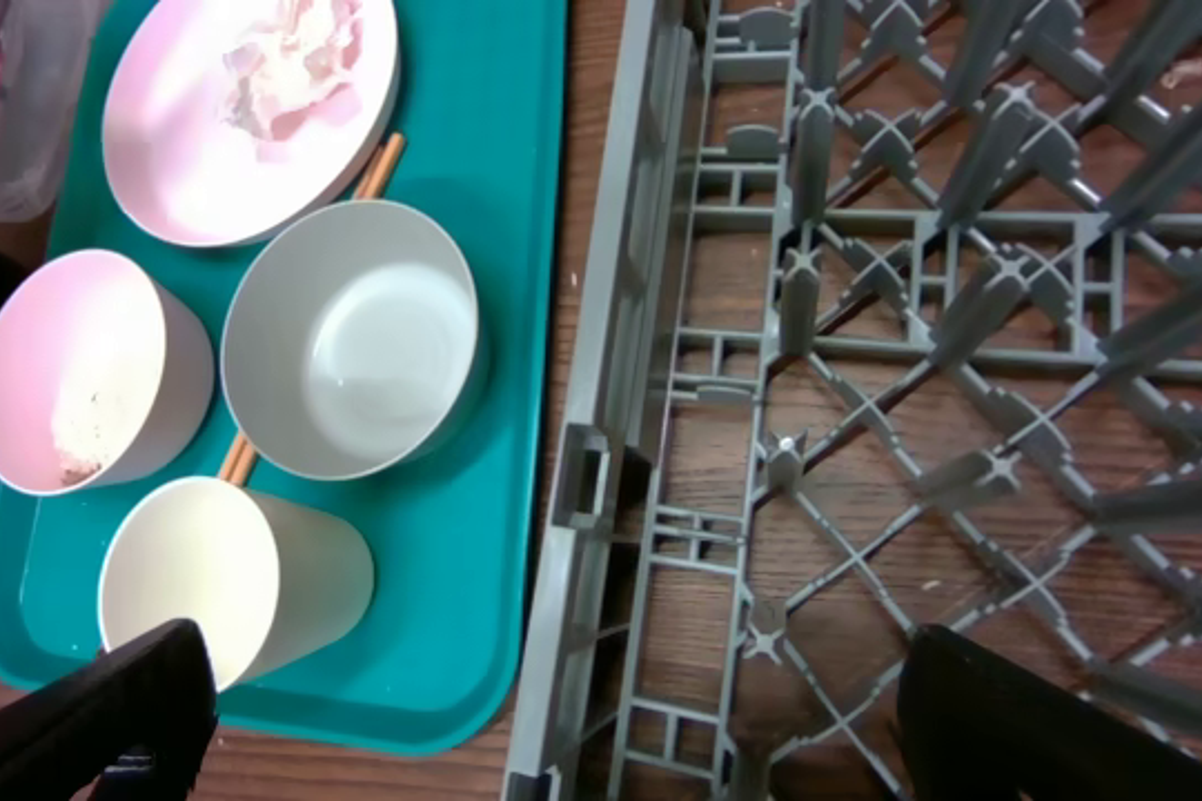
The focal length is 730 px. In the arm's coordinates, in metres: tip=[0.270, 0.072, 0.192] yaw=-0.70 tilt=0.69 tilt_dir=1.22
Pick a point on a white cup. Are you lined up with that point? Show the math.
White cup: at (230, 557)
Spot straight below the gripper: (691, 592)
Offset right in the image ≈ -0.156 m
Offset up in the image ≈ 0.011 m
Image right, in the arm's axes = (cos(yaw), sin(yaw)) = (cos(-0.70), sin(-0.70)) = (0.765, -0.644)
Image up, in the arm's axes = (-sin(yaw), cos(yaw)) = (0.644, 0.765)
Move = offset right × image right + offset up × image up = -0.156 × (0.765, -0.644) + 0.011 × (0.644, 0.765) = (-0.112, 0.109) m
Goal = tip + move = (0.270, 0.072) + (-0.112, 0.109) = (0.158, 0.181) m
Length of the move = √((-0.112)² + 0.109²) = 0.156 m
Lined up (within 0.02 m)? 0.156 ≥ 0.02, so no
